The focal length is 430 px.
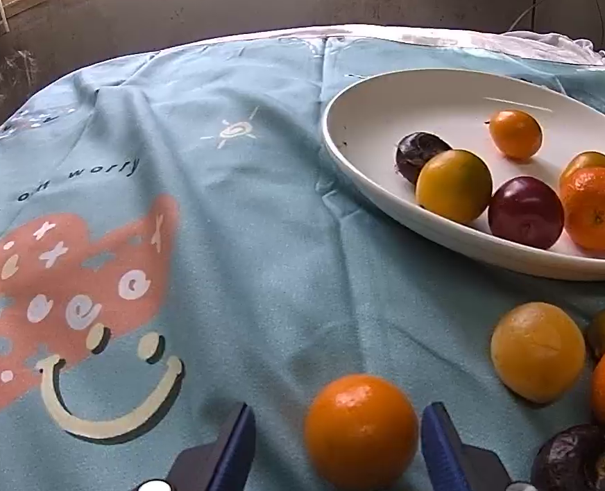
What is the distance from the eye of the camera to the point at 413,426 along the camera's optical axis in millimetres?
119

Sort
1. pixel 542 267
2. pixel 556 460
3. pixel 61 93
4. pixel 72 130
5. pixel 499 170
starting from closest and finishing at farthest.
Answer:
pixel 556 460 → pixel 542 267 → pixel 499 170 → pixel 72 130 → pixel 61 93

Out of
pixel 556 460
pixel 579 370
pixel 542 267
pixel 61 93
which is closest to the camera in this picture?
pixel 556 460

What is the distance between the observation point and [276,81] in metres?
0.398

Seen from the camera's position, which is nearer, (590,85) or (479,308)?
(479,308)

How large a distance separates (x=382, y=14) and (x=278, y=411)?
1074 mm

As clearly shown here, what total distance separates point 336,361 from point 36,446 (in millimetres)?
129

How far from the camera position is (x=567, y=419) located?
0.134 meters

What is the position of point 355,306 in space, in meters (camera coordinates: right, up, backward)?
(0.023, -0.027, -0.184)

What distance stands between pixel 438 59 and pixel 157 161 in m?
0.358

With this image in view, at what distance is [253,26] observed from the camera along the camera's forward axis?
950 mm

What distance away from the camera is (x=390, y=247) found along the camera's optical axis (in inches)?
8.37

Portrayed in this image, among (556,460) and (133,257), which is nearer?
(556,460)

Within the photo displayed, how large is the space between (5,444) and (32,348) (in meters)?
0.053

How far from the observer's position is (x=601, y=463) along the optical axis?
0.103m

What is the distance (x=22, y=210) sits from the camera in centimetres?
25.9

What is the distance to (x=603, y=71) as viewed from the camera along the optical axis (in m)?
0.414

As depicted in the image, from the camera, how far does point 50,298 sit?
0.639 ft

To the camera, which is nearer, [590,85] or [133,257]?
[133,257]

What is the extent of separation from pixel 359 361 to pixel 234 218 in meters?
0.110

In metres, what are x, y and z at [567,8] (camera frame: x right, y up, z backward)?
(0.733, 0.723, -0.923)

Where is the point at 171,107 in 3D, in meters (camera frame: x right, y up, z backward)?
(-0.116, 0.124, -0.353)

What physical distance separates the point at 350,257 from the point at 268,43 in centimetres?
41.3
